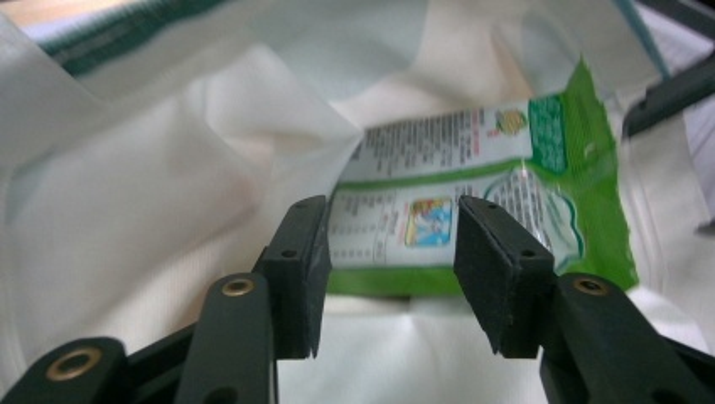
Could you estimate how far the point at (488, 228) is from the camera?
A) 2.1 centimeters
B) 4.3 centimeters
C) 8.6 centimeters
C
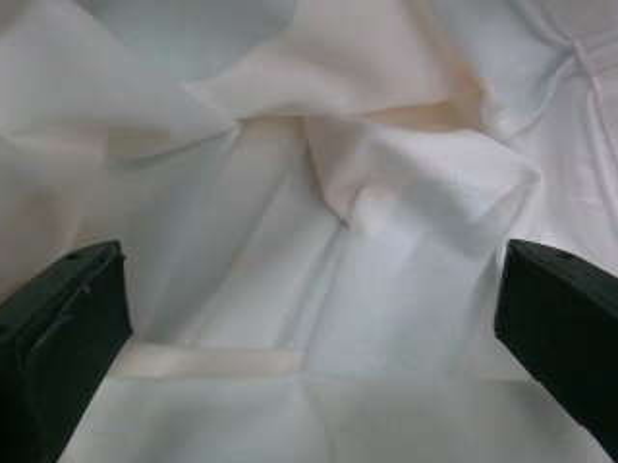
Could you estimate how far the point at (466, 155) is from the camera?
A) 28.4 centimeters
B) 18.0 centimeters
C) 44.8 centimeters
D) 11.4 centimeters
B
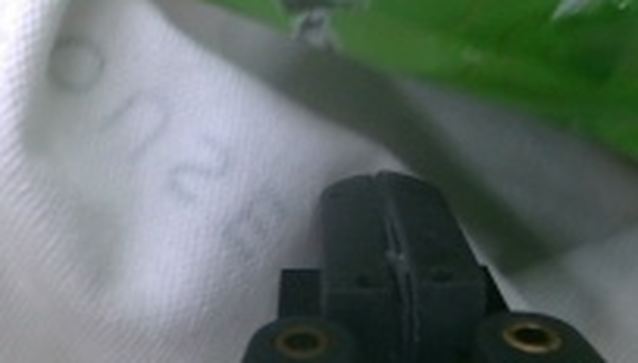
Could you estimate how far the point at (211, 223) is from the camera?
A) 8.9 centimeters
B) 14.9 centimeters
A
